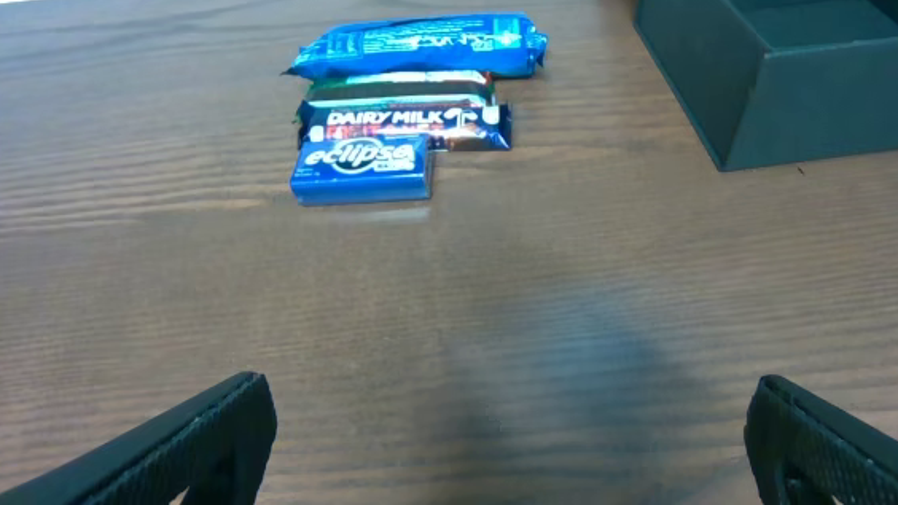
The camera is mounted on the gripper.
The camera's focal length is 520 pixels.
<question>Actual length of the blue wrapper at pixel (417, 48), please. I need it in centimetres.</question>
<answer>17.3</answer>
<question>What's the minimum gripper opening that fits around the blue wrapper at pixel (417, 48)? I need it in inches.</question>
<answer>1.5</answer>
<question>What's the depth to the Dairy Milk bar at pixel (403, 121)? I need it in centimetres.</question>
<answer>32.9</answer>
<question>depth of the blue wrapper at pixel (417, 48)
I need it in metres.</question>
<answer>0.354</answer>
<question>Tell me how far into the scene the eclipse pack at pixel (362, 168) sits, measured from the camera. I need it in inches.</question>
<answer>11.7</answer>
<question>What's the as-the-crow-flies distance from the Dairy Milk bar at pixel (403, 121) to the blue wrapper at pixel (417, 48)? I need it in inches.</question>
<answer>2.4</answer>
